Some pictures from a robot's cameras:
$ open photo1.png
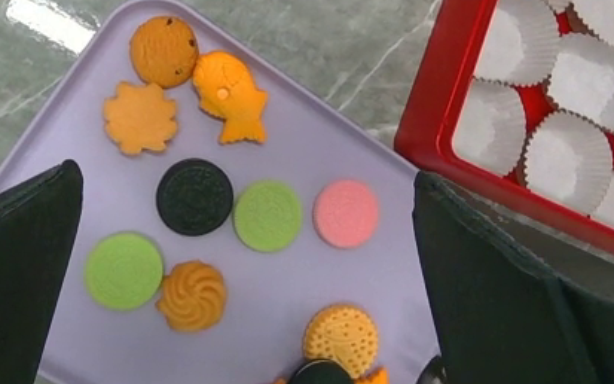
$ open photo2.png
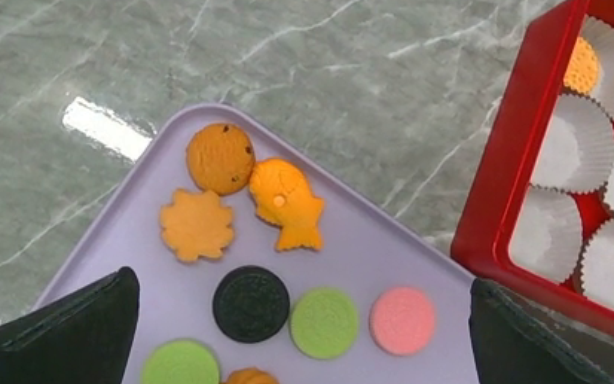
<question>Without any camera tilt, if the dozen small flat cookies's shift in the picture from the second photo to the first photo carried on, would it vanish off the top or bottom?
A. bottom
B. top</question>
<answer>B.</answer>
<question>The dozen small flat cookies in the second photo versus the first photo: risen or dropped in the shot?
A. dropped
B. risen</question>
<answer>A.</answer>
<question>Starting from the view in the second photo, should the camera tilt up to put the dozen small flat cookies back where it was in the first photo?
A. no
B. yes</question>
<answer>A.</answer>
